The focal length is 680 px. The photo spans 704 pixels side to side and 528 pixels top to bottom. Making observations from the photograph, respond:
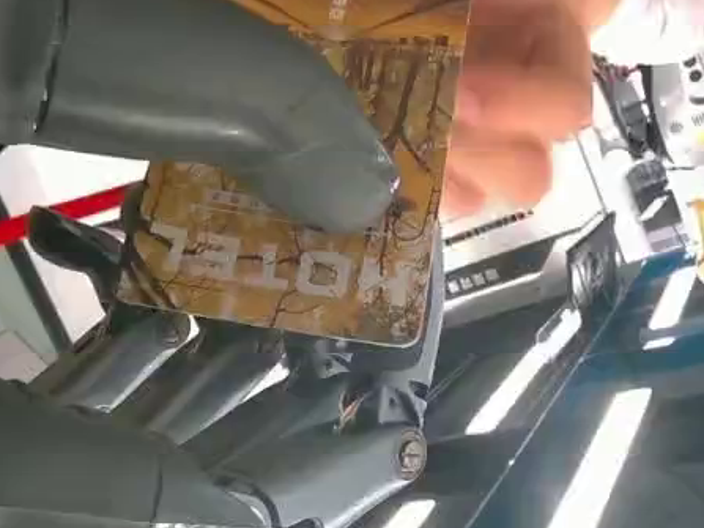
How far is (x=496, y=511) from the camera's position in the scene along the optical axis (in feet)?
9.555

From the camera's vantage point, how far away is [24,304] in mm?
3479

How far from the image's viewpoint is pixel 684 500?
112.84 inches

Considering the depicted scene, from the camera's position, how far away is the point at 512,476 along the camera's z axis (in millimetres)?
3087

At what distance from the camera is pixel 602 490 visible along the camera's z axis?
2.782 meters

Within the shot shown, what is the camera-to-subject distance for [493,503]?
9.589 feet

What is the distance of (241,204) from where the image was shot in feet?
0.391

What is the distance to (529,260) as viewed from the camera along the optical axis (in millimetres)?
4884

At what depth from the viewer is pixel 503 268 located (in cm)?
491.3
